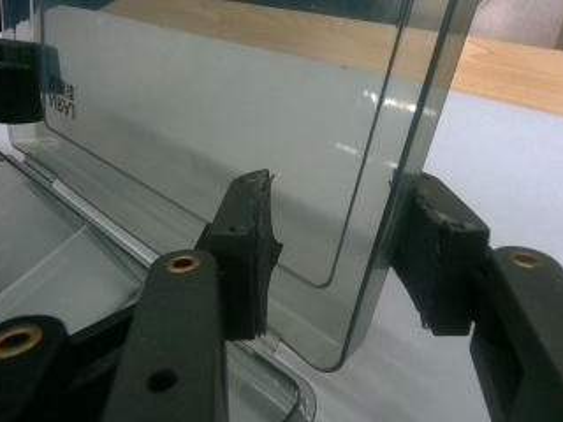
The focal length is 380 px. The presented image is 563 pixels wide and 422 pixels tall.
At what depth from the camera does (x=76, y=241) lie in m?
0.135

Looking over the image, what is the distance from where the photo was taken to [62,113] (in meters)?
0.184

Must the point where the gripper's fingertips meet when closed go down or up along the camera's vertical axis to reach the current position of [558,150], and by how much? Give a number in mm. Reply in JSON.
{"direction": "up", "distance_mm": 34}

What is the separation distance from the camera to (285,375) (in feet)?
0.297

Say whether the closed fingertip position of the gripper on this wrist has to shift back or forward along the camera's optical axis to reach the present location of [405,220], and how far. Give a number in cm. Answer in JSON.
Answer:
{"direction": "back", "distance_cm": 2.2}

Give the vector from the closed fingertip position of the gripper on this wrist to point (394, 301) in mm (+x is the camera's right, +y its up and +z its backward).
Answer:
(26, -27, -26)

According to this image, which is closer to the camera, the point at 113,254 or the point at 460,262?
the point at 460,262

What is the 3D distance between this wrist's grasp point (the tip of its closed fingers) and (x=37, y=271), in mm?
97

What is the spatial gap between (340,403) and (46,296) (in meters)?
0.105

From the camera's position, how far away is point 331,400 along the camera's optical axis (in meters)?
0.123

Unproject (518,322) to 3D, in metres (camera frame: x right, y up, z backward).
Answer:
(0.038, -0.018, -0.058)

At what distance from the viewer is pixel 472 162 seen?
0.173 m

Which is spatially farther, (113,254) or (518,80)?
(518,80)

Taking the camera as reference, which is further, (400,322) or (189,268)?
(400,322)

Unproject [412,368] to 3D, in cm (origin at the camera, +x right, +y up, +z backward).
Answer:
(4.3, -5.2, -12.2)

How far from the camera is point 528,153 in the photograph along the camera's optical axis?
0.554 ft

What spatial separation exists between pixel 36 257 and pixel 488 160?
0.211 metres

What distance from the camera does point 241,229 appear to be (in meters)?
0.074

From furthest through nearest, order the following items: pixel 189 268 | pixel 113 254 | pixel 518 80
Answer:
pixel 518 80 > pixel 113 254 > pixel 189 268

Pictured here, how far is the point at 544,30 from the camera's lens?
1357mm

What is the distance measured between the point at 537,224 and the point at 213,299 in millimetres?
140

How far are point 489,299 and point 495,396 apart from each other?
0.68 inches

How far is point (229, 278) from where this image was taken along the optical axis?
0.244 feet

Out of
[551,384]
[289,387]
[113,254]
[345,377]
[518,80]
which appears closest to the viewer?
[551,384]

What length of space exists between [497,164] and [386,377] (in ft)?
0.359

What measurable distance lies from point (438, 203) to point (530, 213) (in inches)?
3.70

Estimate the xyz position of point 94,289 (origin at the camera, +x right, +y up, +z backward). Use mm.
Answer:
(-71, -30, -149)
